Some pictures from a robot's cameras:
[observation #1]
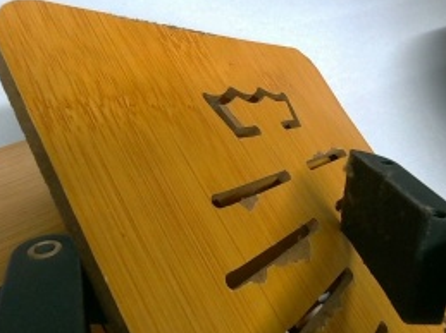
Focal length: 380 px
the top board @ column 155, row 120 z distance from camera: 3.0 inches
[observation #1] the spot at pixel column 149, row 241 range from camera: 2.5 inches
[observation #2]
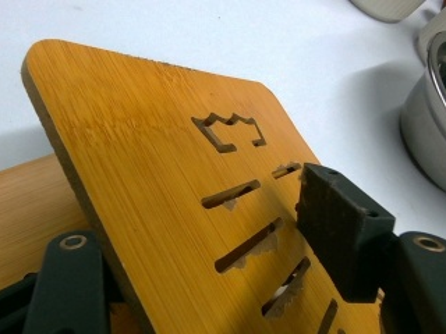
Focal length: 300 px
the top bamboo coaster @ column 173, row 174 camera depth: 2.9 inches
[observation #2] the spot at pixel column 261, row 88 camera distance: 6.4 inches
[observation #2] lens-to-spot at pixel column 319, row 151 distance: 7.1 inches
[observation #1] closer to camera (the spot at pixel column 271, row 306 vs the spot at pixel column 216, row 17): the spot at pixel column 271, row 306
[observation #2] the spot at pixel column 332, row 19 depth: 10.1 inches
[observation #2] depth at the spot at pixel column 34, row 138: 4.7 inches
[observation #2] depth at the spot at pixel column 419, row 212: 7.5 inches
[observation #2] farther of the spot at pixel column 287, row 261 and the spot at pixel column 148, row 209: the spot at pixel column 287, row 261
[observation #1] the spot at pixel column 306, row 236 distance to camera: 3.4 inches
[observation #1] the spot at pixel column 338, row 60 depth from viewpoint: 7.4 inches
